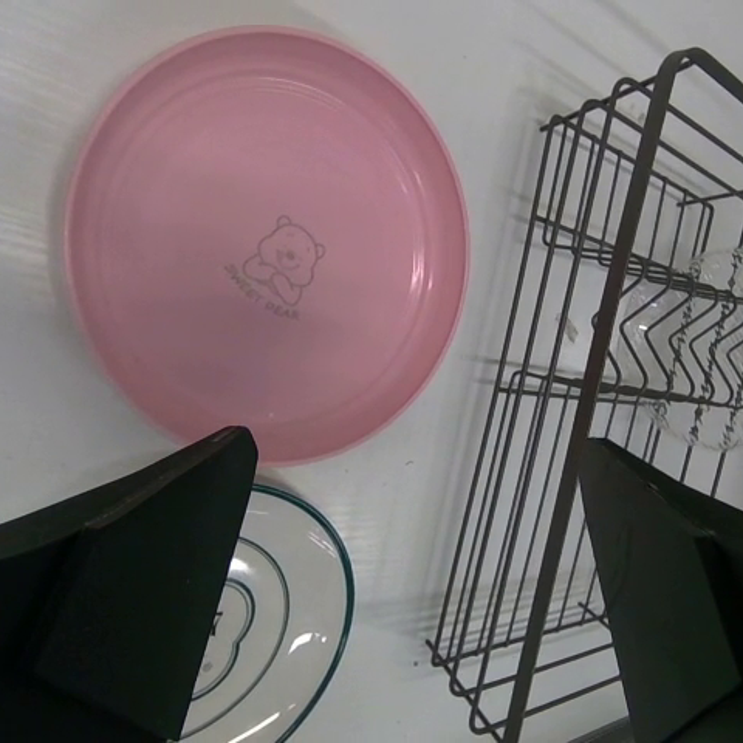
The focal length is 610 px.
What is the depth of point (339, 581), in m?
0.356
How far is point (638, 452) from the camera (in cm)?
54.7
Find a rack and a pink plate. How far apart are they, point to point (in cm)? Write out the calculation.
Rack: pixel (640, 192), depth ≈ 28.8 cm
Pink plate: pixel (268, 236), depth ≈ 28.9 cm
Difference across the image ≈ 17.8 cm
Depth difference = 28.9 - 28.8 = 0.1 cm
Straight-line distance = √(difference across the image² + depth difference²) = √(17.8² + 0.1²) = 17.8 cm
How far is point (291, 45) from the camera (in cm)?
26.1
